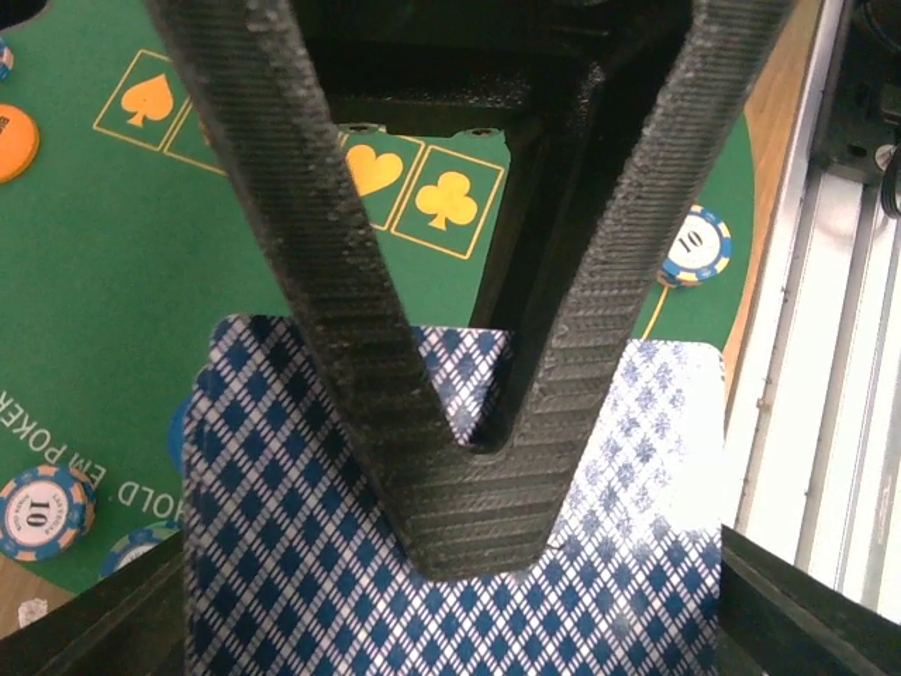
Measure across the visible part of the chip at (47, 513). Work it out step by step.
Real size ~ 4.0 cm
Opposite edges: (47, 465), (47, 558)
Size in the image = 558 - 465 = 93 px
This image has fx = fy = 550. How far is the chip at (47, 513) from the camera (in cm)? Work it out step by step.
Distance = focal length * real size / size in the image = 550 * 4.0 / 93 = 23.7 cm
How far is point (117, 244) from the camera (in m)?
0.288
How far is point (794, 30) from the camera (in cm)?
31.6
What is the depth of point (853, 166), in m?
0.284
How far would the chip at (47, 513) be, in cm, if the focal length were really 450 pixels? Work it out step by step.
Distance = focal length * real size / size in the image = 450 * 4.0 / 93 = 19.4 cm
